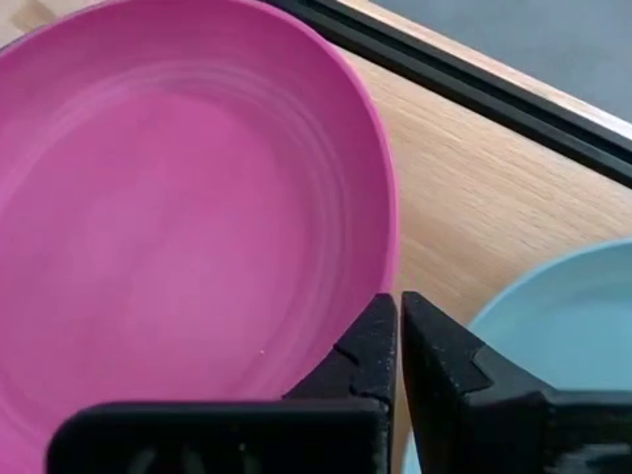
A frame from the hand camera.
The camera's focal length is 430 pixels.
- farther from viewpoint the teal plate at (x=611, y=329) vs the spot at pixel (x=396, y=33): the spot at pixel (x=396, y=33)
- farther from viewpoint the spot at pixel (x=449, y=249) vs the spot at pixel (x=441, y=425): the spot at pixel (x=449, y=249)
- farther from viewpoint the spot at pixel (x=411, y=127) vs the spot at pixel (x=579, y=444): the spot at pixel (x=411, y=127)
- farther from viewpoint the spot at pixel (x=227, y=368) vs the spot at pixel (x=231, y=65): the spot at pixel (x=231, y=65)
